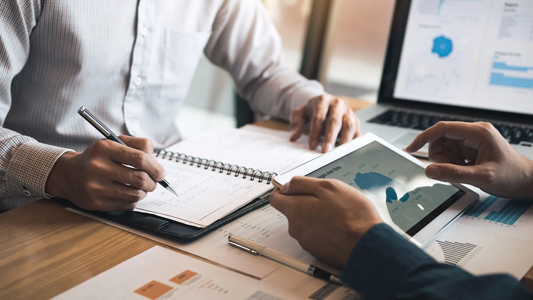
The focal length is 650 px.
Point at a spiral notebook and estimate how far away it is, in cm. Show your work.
Location: (221, 172)
Opposite edges: (135, 209), (301, 142)
Size in pixels = √((301 - 135)² + (209 - 142)²) = 179 px
Physical size ≈ 24.8 cm
Depth = focal length × physical size / size in pixels = 650 × 24.8 / 179 = 90.1 cm
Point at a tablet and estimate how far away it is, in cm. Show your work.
Location: (391, 186)
Opposite edges: (317, 157), (461, 213)
Size in pixels = √((461 - 317)² + (213 - 157)²) = 155 px
Physical size ≈ 18.7 cm
Depth = focal length × physical size / size in pixels = 650 × 18.7 / 155 = 78.4 cm
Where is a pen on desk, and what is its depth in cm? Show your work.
Location: (282, 259)
Opposite edges: (227, 237), (342, 281)
Size in pixels = √((342 - 227)² + (281 - 237)²) = 123 px
Physical size ≈ 13.0 cm
Depth = focal length × physical size / size in pixels = 650 × 13.0 / 123 = 68.7 cm
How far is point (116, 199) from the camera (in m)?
0.762
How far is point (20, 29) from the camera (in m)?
0.897
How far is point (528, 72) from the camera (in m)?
1.162
